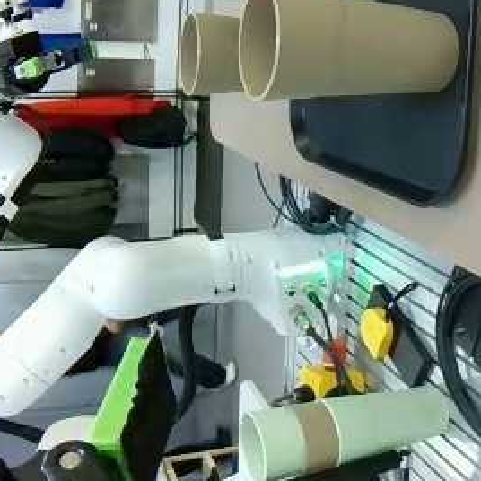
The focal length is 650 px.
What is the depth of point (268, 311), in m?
1.029
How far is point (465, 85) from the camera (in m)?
0.484
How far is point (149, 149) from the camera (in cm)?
440.8
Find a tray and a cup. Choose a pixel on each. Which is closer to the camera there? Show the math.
Tray: pixel (399, 142), depth ≈ 58.7 cm
Cup: pixel (311, 43), depth ≈ 43.5 cm
Compare the depths: 43.5 < 58.7
Closer to the camera: cup
